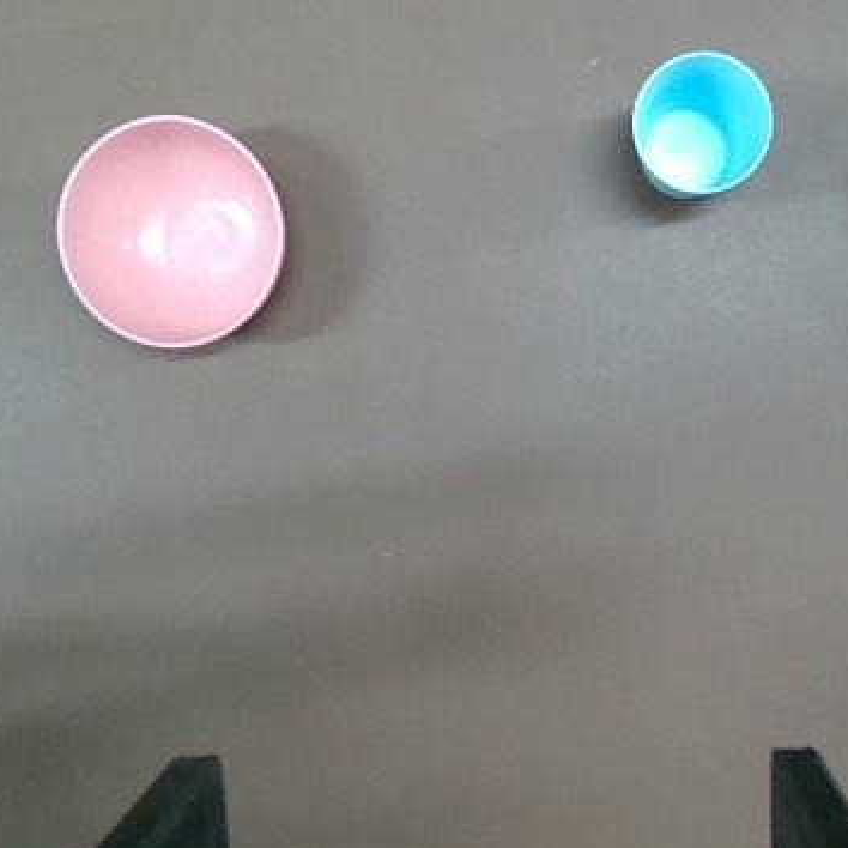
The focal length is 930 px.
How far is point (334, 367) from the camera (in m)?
0.59
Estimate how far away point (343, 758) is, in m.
0.62
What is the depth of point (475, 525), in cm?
60.2
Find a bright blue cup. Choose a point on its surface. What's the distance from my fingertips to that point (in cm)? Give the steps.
Where the fingertips would meet: at (502, 762), depth: about 16.4 cm
Bright blue cup: at (705, 108), depth: about 56.3 cm
Ahead = object depth - fingertip depth = 56.3 - 16.4 = 39.9 cm
Right of the fingertips: about 9.7 cm
Down from the fingertips: about -25.2 cm
Distance = sqrt(ahead^2 + right^2 + down^2) = sqrt(39.9^2 + 9.7^2 + (-25.2)^2) = 48.2 cm
